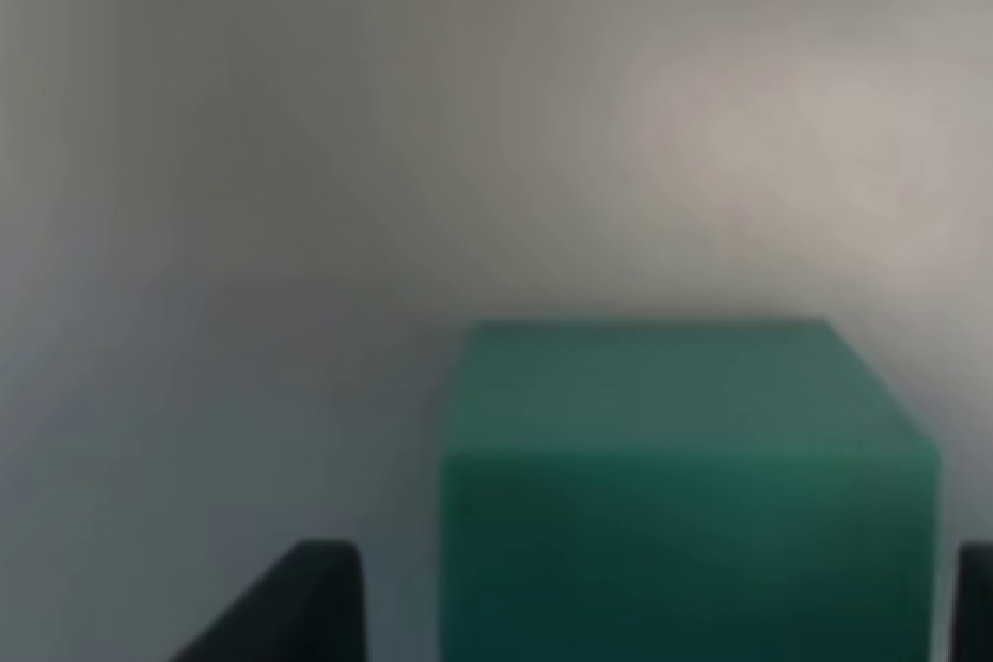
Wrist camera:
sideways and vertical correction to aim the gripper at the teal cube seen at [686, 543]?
Right by 1 millimetre, up by 13 millimetres
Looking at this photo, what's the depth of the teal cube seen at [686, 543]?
108 millimetres
